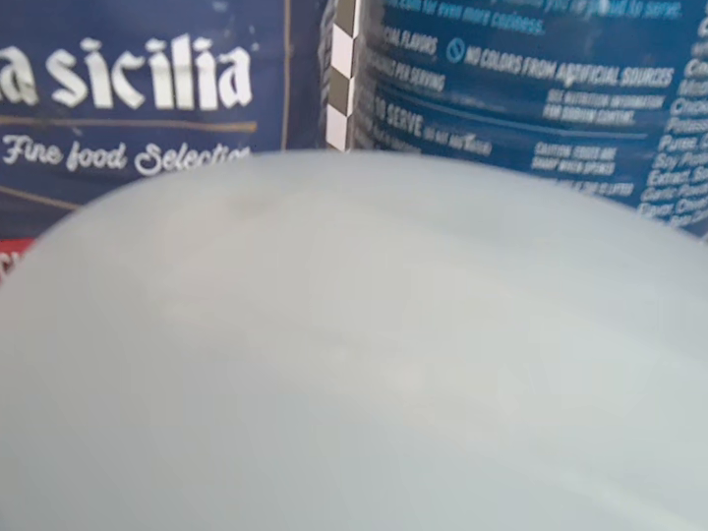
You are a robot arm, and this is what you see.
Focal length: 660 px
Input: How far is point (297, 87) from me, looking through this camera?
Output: 10.2 cm
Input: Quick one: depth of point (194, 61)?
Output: 9.2 cm
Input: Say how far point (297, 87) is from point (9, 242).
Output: 5.2 cm
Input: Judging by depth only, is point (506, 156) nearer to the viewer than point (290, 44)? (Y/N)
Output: N
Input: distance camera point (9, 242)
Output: 10.3 cm
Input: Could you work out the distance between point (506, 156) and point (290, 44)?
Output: 4.6 cm
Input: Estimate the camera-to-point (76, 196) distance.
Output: 9.9 cm
